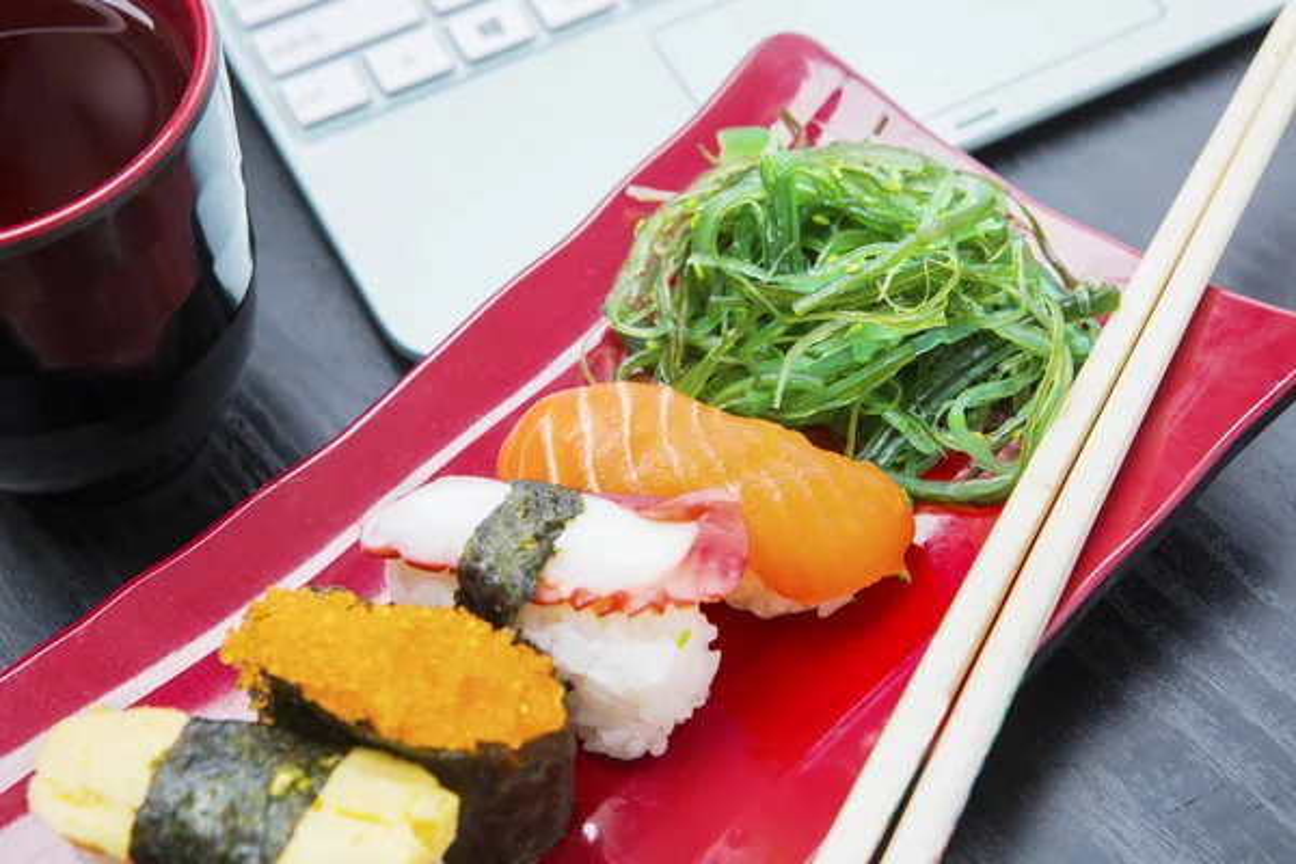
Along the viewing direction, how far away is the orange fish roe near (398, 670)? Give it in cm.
31 centimetres
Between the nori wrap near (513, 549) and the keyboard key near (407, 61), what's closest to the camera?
the nori wrap
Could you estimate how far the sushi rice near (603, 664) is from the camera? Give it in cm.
33 centimetres
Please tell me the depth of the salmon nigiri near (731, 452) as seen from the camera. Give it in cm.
36 centimetres
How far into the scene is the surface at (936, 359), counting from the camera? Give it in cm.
39 centimetres
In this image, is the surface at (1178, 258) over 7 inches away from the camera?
yes
